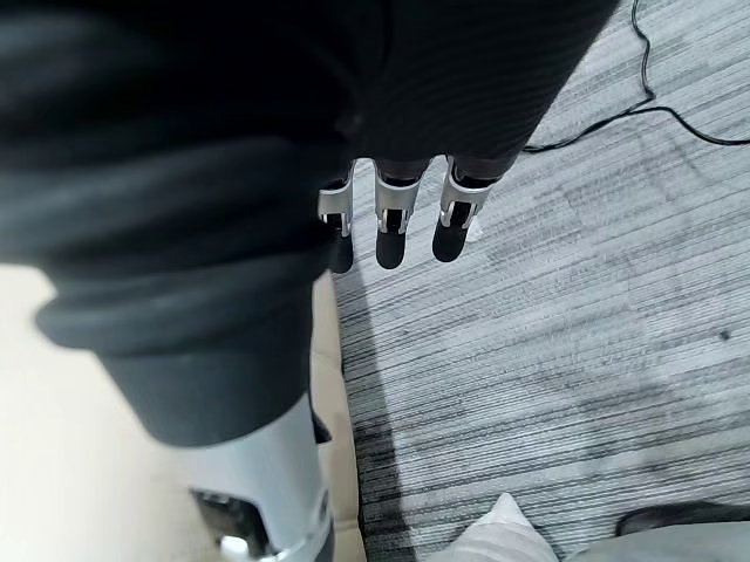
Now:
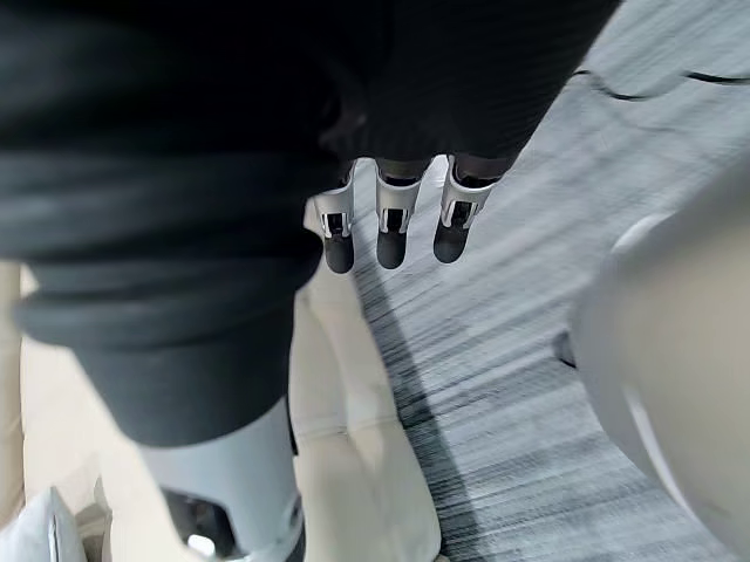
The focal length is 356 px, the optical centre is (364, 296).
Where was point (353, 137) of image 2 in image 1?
on the gripper
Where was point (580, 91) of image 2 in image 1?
[696, 152]
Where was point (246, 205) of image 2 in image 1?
on the gripper
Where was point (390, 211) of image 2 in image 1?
on the gripper
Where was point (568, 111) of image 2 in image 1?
[680, 172]
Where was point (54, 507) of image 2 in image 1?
out of view
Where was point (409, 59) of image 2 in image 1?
on the gripper
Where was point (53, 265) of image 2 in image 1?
on the gripper
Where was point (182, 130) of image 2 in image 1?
on the gripper
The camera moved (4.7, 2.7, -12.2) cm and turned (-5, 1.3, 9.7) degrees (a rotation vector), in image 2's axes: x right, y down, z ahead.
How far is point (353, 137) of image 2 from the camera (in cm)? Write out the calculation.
Match in image 1: it moves with the camera, so can't triangulate
Estimated depth ≈ 6.7 cm
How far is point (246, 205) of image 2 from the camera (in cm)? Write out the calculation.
Match in image 1: it moves with the camera, so can't triangulate
Estimated depth ≈ 5.2 cm
